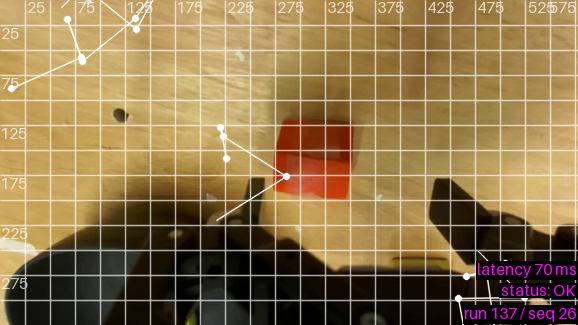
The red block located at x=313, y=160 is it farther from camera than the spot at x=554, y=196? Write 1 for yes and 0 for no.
0
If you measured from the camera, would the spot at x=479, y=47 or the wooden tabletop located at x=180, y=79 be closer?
The spot at x=479, y=47, I think.
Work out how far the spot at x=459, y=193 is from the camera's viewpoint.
14.1 centimetres or so.
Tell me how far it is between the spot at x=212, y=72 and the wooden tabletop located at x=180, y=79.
approx 2.0 centimetres
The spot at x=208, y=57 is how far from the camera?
Close to 18.4 centimetres.
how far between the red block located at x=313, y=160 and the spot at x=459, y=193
Best guess: 6.7 centimetres.
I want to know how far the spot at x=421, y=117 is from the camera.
Estimated at 18.6 centimetres.
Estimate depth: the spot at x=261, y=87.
Approximately 18.9 centimetres.
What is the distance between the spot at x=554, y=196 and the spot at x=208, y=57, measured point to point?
Close to 21.6 centimetres.
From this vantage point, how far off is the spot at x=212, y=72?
Its depth is about 18.7 centimetres.
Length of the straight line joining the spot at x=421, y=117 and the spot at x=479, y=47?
4.3 centimetres
